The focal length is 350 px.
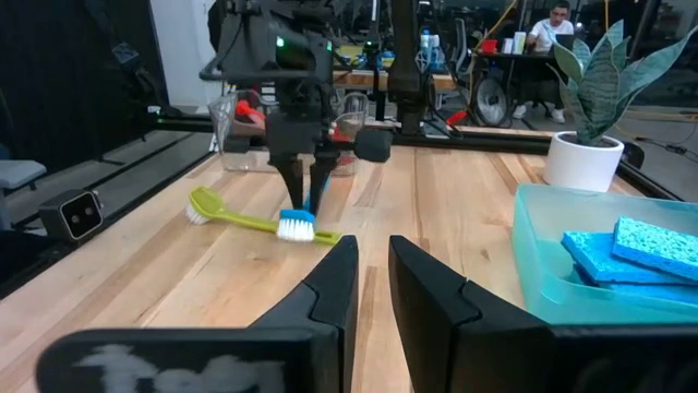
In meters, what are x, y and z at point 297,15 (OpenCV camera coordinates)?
(-0.048, -0.173, 0.341)

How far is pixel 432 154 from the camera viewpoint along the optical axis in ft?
2.280

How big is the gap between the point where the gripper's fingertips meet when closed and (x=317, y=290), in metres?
0.042

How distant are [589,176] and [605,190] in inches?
1.78

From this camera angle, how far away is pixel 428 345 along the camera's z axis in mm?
73

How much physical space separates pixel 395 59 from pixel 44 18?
2.975 m

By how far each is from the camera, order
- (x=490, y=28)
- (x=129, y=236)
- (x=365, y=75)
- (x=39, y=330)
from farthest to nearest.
(x=490, y=28)
(x=365, y=75)
(x=129, y=236)
(x=39, y=330)

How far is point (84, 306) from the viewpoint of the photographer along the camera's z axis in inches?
12.23

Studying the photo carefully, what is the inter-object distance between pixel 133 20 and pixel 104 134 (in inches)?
42.91

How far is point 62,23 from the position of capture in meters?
2.555

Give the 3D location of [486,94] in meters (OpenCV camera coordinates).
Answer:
(1.431, -1.036, 3.626)

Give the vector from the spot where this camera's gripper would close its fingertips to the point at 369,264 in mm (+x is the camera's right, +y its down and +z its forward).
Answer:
(12, 54, 267)

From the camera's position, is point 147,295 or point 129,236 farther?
point 129,236

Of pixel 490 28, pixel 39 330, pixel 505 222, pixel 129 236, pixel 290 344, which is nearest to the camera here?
pixel 290 344

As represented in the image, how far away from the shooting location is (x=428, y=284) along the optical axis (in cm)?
7.4

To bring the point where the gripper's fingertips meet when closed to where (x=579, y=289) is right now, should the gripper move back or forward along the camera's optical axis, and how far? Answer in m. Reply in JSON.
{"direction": "forward", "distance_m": 0.143}

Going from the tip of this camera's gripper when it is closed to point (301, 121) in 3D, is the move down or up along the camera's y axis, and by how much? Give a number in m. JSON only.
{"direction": "up", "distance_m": 0.088}

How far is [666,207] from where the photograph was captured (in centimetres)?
37.5

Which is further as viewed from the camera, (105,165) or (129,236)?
(105,165)

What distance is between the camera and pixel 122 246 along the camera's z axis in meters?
0.394

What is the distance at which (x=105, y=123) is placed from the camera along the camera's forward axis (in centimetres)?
301.4

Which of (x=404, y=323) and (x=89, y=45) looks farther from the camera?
(x=89, y=45)

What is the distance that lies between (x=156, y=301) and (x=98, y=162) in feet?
10.631

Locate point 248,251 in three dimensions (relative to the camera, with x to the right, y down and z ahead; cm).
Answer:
(-10.9, 6.2, 39.1)

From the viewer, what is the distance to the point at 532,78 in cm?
355.6

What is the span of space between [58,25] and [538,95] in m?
4.181

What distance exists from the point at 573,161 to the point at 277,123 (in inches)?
17.73
